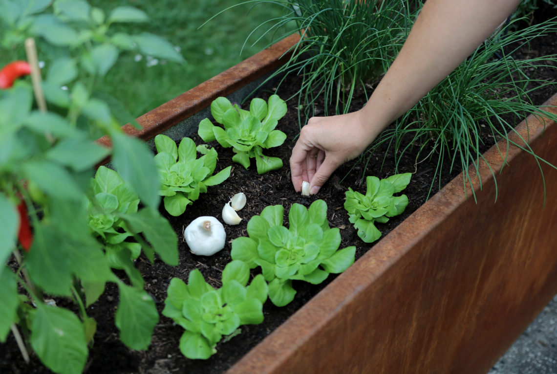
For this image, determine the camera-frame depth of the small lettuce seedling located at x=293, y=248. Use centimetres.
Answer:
Estimated at 103.7 cm.
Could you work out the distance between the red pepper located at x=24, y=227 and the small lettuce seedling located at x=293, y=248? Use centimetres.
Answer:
Straight line: 36.3 cm.
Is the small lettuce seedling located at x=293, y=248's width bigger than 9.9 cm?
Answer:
yes
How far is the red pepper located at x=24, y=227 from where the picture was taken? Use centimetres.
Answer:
82.0 cm, roughly.
